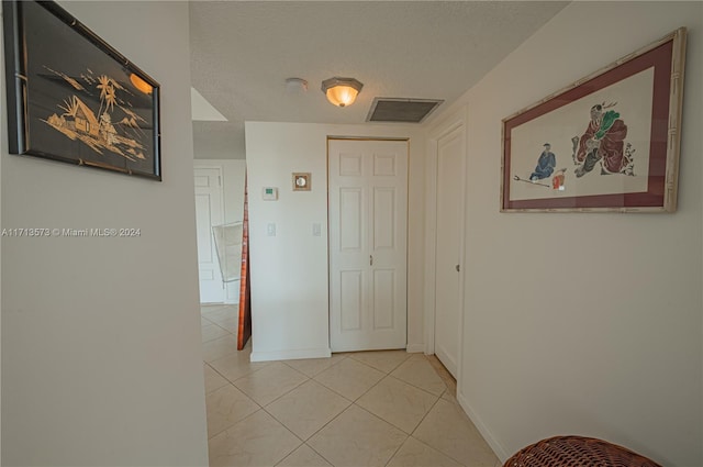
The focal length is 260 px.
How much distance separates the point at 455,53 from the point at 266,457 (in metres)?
2.48

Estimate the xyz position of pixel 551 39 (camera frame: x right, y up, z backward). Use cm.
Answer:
(87, 85, -114)

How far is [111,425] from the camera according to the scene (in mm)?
732

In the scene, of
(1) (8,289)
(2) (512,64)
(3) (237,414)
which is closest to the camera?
(1) (8,289)

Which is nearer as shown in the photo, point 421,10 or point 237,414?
point 421,10

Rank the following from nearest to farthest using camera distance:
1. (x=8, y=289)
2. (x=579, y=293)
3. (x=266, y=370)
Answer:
(x=8, y=289)
(x=579, y=293)
(x=266, y=370)

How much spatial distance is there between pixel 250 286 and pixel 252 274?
4.9 inches

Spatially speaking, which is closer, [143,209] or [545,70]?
[143,209]

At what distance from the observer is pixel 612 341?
912 mm

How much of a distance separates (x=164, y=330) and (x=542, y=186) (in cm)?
163

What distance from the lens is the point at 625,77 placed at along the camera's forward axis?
0.84 meters

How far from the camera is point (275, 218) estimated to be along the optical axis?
2467mm

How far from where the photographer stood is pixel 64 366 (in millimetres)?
609

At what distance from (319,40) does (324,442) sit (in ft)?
7.37

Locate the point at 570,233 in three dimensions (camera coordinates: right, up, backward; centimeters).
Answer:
(89, 0, -106)

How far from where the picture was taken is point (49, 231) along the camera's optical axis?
0.58m

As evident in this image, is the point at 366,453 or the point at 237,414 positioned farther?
the point at 237,414

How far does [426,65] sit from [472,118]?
20.4 inches

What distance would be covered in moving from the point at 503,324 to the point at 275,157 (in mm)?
2191

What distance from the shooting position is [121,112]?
73 cm

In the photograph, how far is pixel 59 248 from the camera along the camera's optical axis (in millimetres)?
602

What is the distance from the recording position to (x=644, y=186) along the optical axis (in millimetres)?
791

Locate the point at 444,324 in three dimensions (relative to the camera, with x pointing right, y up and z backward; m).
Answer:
(0.87, -0.86, -2.46)
